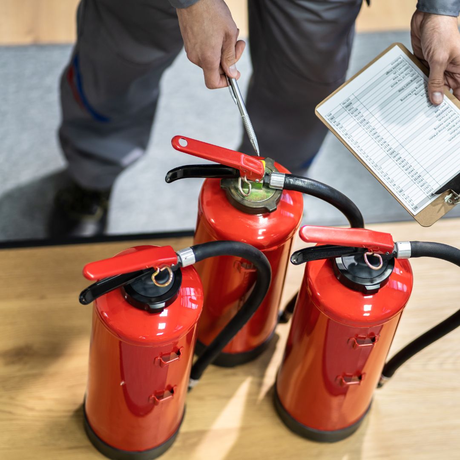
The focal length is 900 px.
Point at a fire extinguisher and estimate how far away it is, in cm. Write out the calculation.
Location: (252, 222)
Opposite edges: (237, 363), (250, 156)
Span in the image = sqrt((250 - 237)^2 + (363 - 156)^2) = 207 px
True span ≈ 32.2 cm
Distance = focal length * true span / span in the image = 900 * 32.2 / 207 = 140.0 cm
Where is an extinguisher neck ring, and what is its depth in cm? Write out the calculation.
Location: (257, 194)
Opposite edges: (227, 199), (281, 188)
Span in the image = sqrt((281 - 227)^2 + (199 - 188)^2) = 55 px
True span ≈ 8.5 cm
Distance = focal length * true span / span in the image = 900 * 8.5 / 55 = 139.1 cm
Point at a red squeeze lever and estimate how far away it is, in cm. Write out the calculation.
Location: (349, 238)
Opposite edges: (299, 231), (394, 243)
Span in the image = sqrt((394 - 299)^2 + (243 - 231)^2) = 96 px
True span ≈ 13.6 cm
Distance = focal length * true span / span in the image = 900 * 13.6 / 96 = 127.5 cm
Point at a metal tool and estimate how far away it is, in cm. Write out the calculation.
Location: (242, 112)
Opposite edges: (226, 75), (259, 155)
Span in the image = sqrt((259 - 226)^2 + (155 - 75)^2) = 87 px
True span ≈ 14.1 cm
Distance = focal length * true span / span in the image = 900 * 14.1 / 87 = 145.9 cm
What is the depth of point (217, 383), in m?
1.58
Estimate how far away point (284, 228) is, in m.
1.38
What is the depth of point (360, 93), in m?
1.49
